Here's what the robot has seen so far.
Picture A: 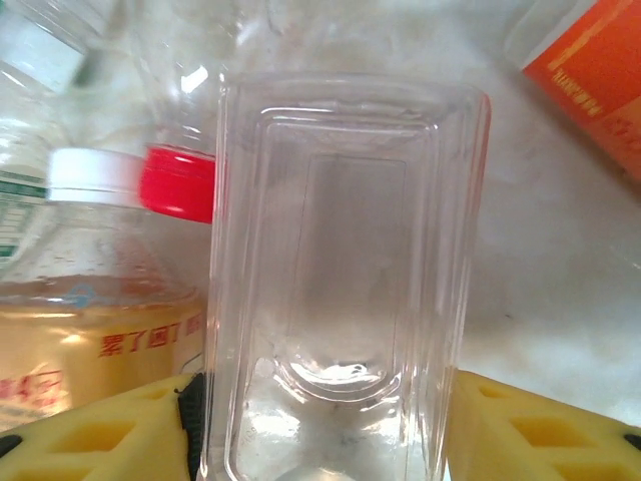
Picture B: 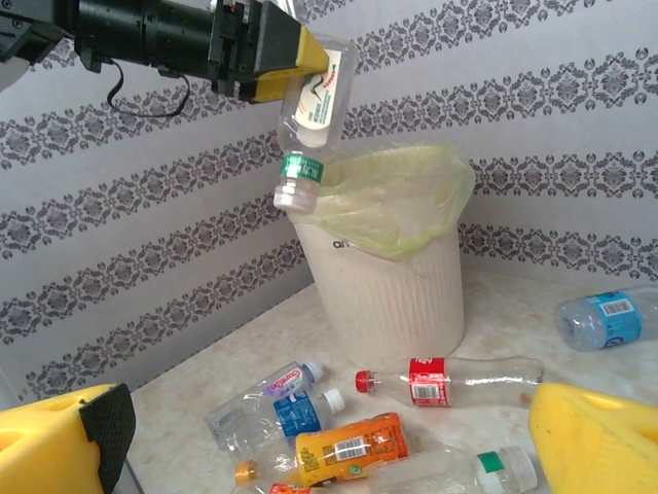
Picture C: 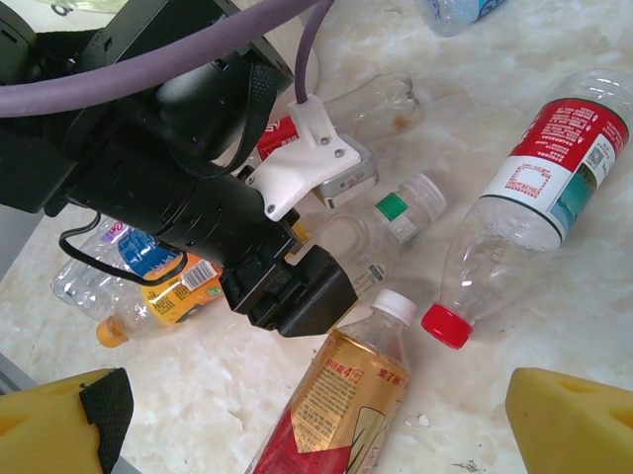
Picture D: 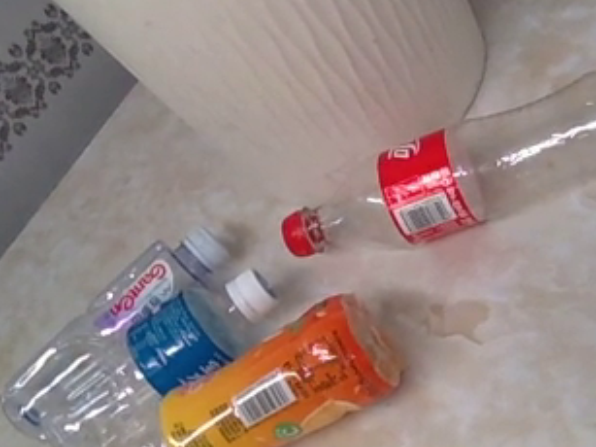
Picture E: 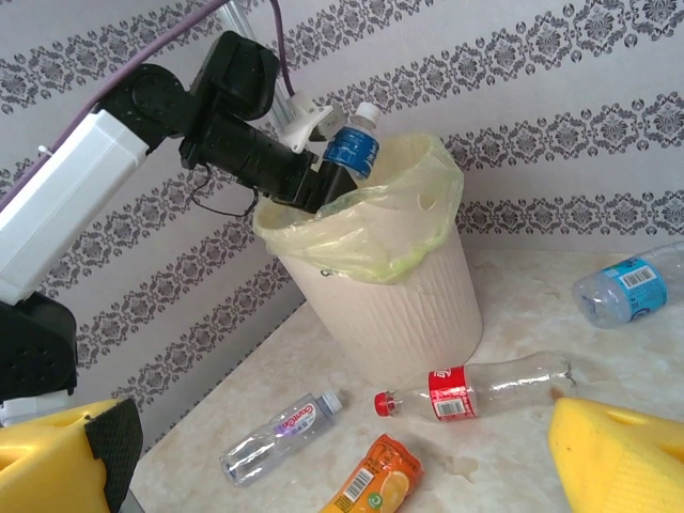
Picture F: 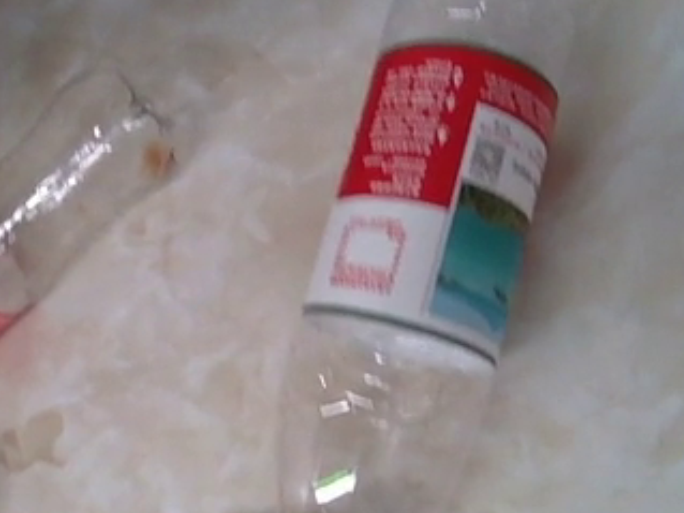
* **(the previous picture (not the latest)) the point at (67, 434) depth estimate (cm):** 7.3
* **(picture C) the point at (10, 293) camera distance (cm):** 59.2
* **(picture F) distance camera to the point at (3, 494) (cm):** 37.3
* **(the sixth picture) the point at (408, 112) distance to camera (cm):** 26.3
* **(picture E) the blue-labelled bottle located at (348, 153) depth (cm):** 48.6
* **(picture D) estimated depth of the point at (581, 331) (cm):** 39.3
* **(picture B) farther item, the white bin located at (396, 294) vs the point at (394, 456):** white bin located at (396, 294)
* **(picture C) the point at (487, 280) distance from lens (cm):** 26.7
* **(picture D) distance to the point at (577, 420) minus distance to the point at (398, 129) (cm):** -14.3
